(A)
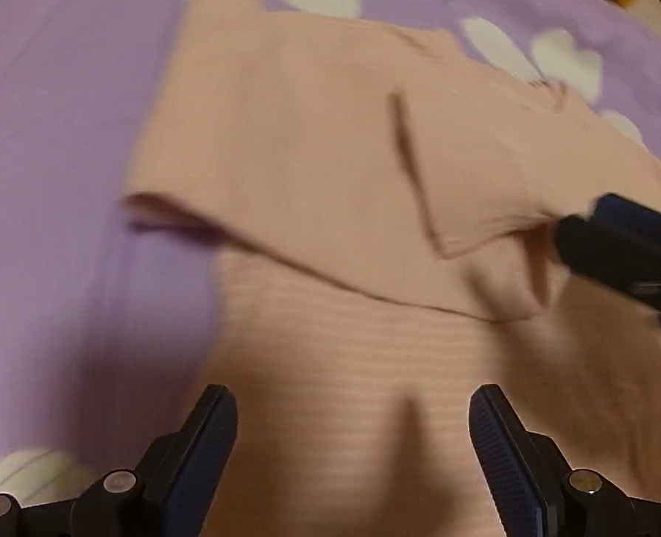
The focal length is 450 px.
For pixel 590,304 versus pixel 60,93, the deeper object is pixel 590,304.
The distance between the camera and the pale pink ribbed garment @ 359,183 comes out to 17.8 centimeters.
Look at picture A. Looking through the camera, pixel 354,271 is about 16.1 centimeters away.
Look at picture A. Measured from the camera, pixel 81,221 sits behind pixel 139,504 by 7.2 centimeters.
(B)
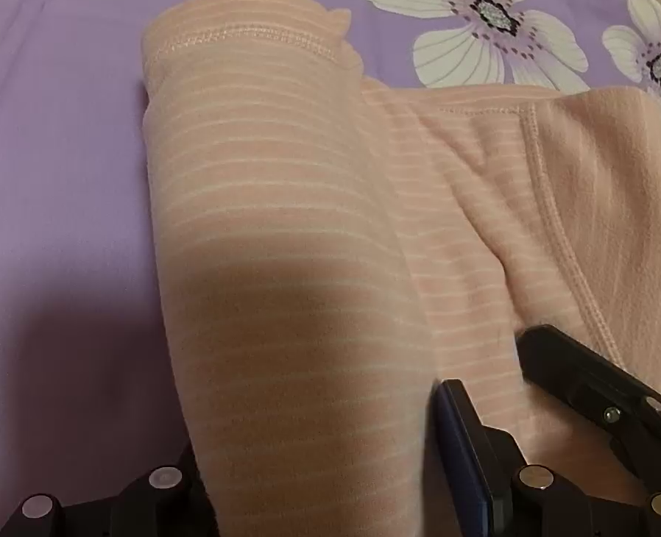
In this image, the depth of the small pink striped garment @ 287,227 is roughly 8.8 centimeters.
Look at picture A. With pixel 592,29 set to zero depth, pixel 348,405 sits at -14.7 centimeters.
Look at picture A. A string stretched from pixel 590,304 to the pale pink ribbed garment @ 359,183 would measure 12.2 centimeters.
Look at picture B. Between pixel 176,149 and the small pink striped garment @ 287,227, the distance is 3.1 centimeters.
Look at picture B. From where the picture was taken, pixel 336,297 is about 8.8 centimeters away.
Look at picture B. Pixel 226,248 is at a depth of 8.4 centimeters.
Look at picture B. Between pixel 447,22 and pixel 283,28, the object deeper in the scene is pixel 447,22.
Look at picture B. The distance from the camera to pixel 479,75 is 24.2 centimeters.
